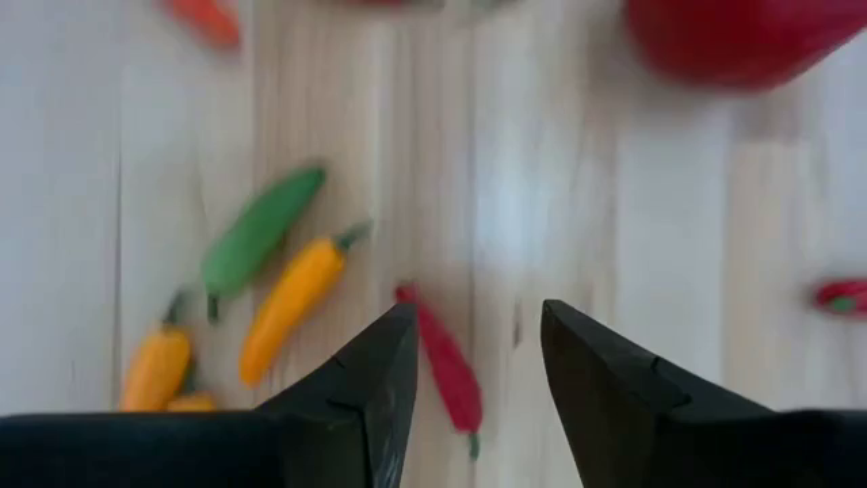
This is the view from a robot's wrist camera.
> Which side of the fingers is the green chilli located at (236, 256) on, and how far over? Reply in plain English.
To be in line with the green chilli located at (236, 256), the fingertips should slide 7.6cm left.
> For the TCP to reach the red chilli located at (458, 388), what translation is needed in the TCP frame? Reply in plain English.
The hand-frame displacement from the fingertips to the red chilli located at (458, 388) is 0.3cm left, 4.7cm down and 3.3cm forward.
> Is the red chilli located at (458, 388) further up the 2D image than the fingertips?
No.
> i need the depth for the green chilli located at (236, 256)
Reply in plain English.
Judging by eye, the green chilli located at (236, 256) is 14.3cm from the camera.
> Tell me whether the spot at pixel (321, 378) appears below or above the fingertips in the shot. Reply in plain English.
The spot at pixel (321, 378) appears below the fingertips in the shot.
